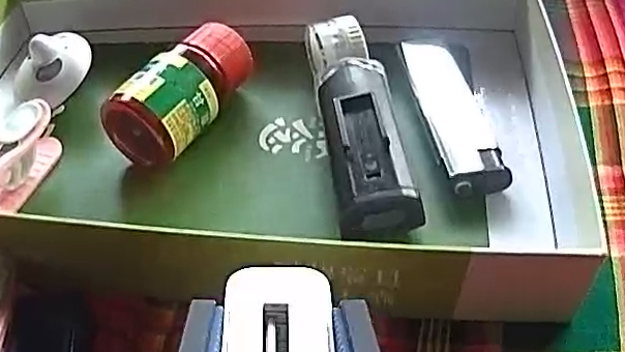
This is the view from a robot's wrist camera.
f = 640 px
(1) To shift a zoomed-in viewing window from the white hook over to the white charger block located at x=277, y=331, would the window move right or left?
Solution: right
(2) Would a student be correct in claiming the camera is closer to the red-lidded jar than to the white charger block located at x=277, y=331?
Solution: no
(3) To separate the pink clip from the black battery pack by inserting the gripper between them, on which side of the black battery pack does it enter in the image, right or left?
Solution: left
(4) Would 'it's to the left of the pink clip' be a correct hint for locating the black battery pack in this photo?
Solution: no
(5) If the white lighter-like bar stays put and the white hook is nudged sideways toward it, is the white hook nudged left or right?
Solution: right
(6) If the photo were flipped vertically, which side would the white lighter-like bar be on, right or left?
Solution: right
